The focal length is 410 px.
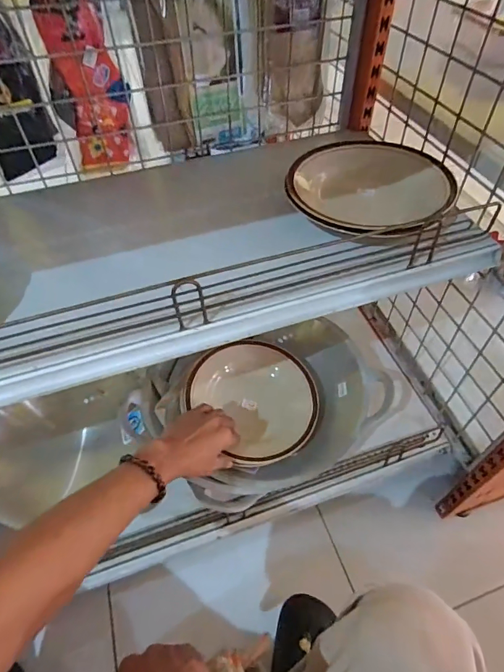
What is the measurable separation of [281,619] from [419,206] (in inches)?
26.09

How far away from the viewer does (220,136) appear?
0.659 metres

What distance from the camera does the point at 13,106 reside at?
1.770 feet

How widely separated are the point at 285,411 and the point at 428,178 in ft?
1.256

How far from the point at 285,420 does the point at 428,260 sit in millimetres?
315

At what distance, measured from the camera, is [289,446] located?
608 mm

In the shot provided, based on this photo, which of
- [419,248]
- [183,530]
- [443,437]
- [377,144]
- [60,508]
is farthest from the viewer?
[443,437]

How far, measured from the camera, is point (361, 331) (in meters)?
0.852

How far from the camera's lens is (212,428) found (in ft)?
1.686

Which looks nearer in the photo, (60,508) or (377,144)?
(60,508)

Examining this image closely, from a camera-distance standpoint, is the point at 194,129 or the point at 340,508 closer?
the point at 194,129

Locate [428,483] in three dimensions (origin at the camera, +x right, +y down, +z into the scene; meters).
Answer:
(0.348, 0.291, 0.802)

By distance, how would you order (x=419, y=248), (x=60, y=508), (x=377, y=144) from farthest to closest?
(x=377, y=144)
(x=419, y=248)
(x=60, y=508)

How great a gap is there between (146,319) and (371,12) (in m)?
0.549

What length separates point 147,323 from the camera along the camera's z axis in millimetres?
417

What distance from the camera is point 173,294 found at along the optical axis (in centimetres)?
38.7

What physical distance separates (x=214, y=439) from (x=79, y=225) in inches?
14.17

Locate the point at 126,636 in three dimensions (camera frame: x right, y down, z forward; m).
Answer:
(-0.207, 0.496, 0.671)

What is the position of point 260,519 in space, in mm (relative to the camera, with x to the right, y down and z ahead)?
(14, 287, 636)

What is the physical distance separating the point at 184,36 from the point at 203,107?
9.8 centimetres

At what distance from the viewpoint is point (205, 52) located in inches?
22.78

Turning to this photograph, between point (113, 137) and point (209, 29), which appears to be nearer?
point (209, 29)

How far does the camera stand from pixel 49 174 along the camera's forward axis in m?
0.612
